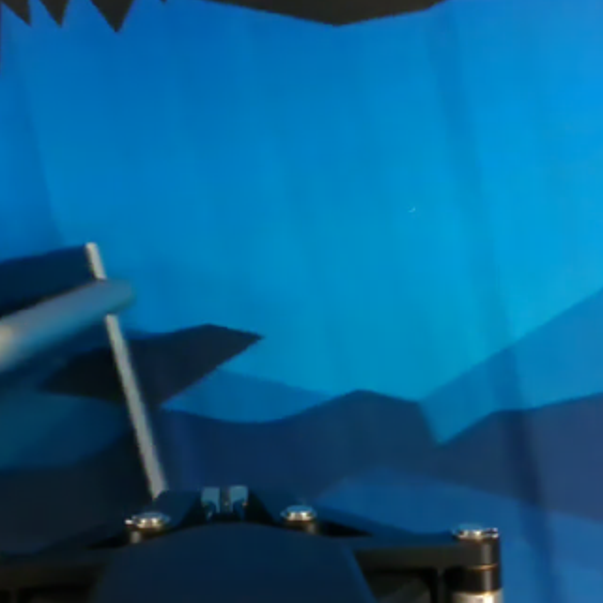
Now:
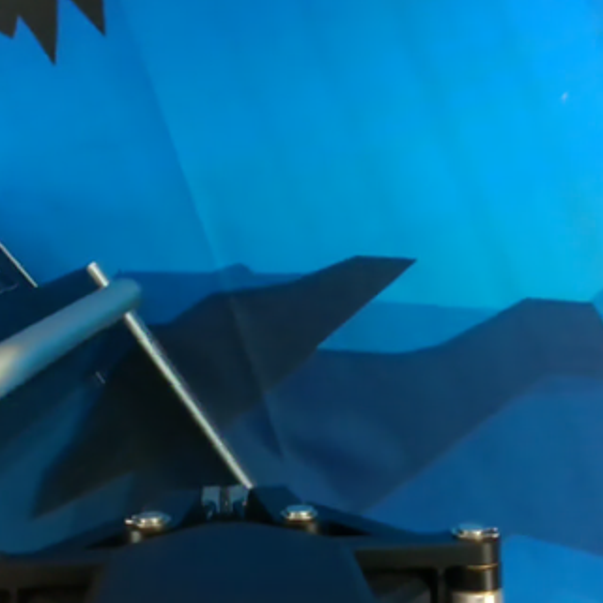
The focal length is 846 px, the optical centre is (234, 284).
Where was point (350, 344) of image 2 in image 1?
[195, 408]
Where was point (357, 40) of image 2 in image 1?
[235, 119]
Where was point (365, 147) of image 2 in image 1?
[229, 221]
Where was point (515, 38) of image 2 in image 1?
[380, 143]
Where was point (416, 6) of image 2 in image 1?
[293, 97]
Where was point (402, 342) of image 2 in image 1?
[241, 413]
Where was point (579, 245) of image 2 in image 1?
[415, 346]
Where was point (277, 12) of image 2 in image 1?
[163, 80]
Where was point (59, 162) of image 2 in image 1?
out of view
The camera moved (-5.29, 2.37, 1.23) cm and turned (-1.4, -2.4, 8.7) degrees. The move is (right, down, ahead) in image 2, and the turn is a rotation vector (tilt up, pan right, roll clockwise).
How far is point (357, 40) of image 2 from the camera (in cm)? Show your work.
In image 1: (235, 119)
Lens distortion: small
Without the rotation = (235, 119) rotated by (1.4, 2.4, -8.7) degrees = (244, 97)
Disparity in x = 244 − 357 = -113 px
Pixels from centre = 244 − 234 = 10 px
Depth = (focal length × move right − pixels from centre × move ahead) / disparity = (846 × (-5.29) − 10 × 1.23) / (-113) = (-4475.34 − 12.3) / (-113) = -4487.64 / (-113) = 39.7 cm
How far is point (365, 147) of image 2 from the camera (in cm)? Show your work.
In image 1: (229, 221)
Lens distortion: small
Without the rotation = (229, 221) rotated by (1.4, 2.4, -8.7) degrees = (253, 199)
Disparity in x = 253 − 365 = -112 px
Pixels from centre = 253 − 234 = 19 px
Depth = (focal length × move right − pixels from centre × move ahead) / disparity = (846 × (-5.29) − 19 × 1.23) / (-112) = (-4475.34 − 23.37) / (-112) = -4498.71 / (-112) = 40.2 cm
